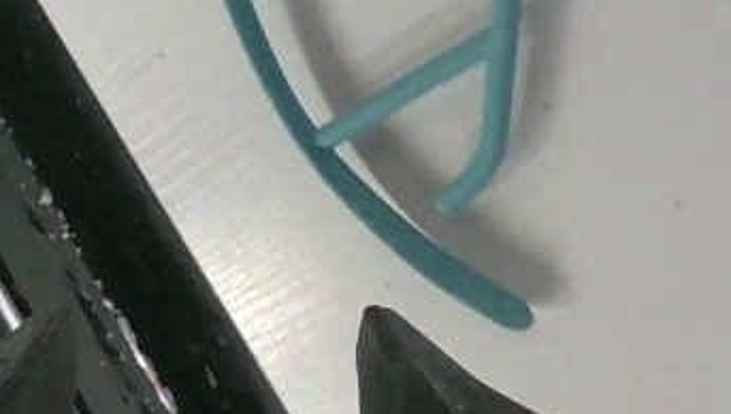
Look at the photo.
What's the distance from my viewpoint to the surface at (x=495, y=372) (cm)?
25.6
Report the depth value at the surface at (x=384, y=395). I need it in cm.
12.8
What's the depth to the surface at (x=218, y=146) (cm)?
27.8
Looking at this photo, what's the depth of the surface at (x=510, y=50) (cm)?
22.3
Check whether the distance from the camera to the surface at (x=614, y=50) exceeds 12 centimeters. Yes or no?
Yes.
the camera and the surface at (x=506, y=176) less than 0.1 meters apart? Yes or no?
No.
